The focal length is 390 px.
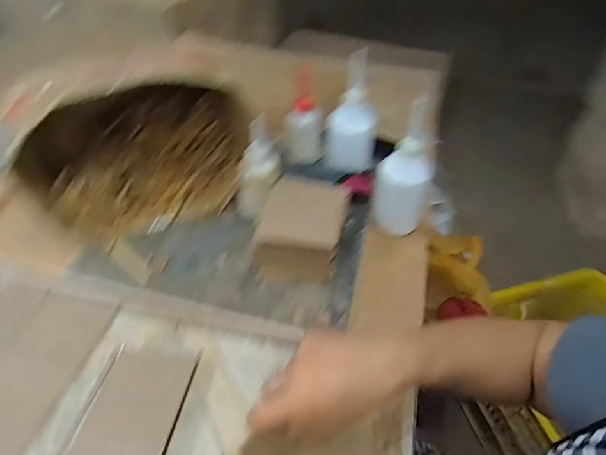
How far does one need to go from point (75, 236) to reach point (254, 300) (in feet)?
0.927

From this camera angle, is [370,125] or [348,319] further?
[370,125]

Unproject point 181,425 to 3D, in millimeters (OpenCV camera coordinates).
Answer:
(-130, 211, 420)

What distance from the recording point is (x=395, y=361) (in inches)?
13.41

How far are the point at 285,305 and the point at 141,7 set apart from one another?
1.955 meters

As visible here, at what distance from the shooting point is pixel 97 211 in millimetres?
581

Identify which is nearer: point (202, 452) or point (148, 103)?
point (202, 452)

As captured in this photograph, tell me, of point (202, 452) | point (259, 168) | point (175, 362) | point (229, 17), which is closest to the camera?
point (202, 452)

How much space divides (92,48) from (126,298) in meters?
1.204

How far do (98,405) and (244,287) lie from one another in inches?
8.31

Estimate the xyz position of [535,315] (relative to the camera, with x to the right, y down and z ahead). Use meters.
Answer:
(0.628, 0.237, 1.067)

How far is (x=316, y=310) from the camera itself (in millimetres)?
522

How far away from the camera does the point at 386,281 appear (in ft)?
1.845

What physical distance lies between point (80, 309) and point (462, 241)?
745 mm

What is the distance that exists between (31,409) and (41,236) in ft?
0.748

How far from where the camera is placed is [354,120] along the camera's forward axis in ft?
2.027

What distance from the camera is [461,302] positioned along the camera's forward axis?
2.589 ft

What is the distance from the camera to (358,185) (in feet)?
2.112

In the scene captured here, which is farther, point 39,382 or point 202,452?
point 39,382

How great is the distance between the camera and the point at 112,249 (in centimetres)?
58.2

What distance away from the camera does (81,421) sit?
419 millimetres

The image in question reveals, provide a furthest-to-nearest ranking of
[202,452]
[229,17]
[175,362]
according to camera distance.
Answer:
1. [229,17]
2. [175,362]
3. [202,452]

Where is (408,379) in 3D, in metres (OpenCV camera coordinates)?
(0.090, 0.129, 0.336)
